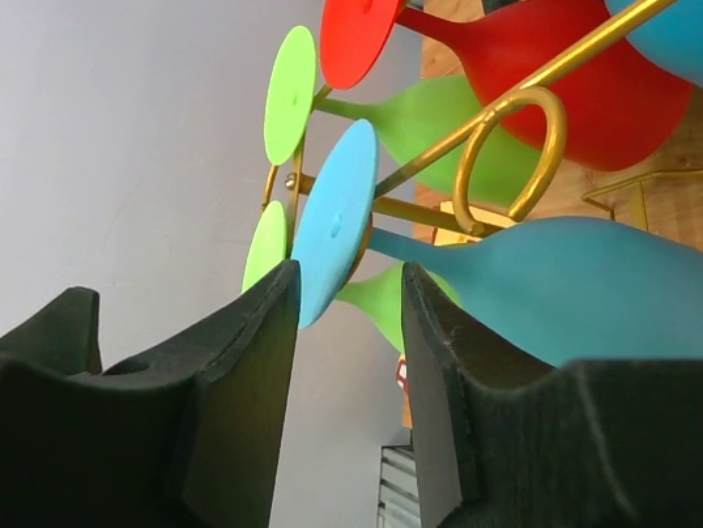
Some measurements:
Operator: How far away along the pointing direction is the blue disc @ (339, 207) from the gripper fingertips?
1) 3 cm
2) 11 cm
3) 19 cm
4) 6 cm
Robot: 1)
